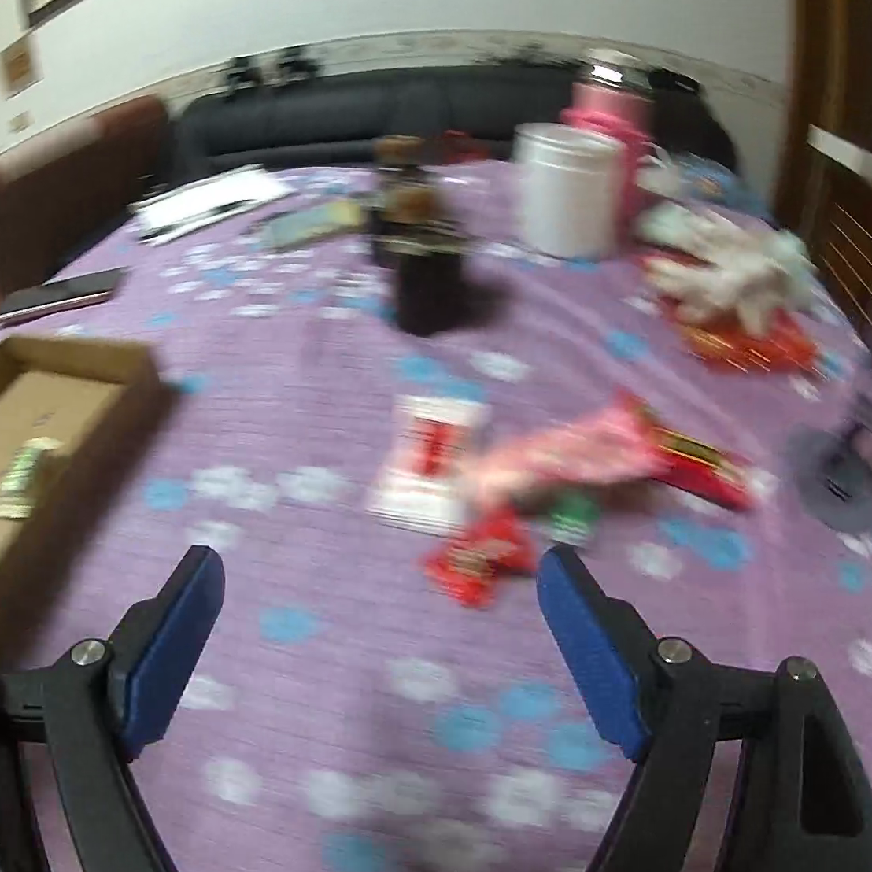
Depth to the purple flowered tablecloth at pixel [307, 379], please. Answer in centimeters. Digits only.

29.2

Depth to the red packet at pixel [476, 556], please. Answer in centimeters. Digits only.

18.6

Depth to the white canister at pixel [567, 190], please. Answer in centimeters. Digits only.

33.8

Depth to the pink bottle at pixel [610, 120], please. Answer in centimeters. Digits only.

35.3

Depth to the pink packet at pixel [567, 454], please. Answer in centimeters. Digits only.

19.2

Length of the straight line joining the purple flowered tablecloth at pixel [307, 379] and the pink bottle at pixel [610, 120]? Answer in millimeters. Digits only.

370

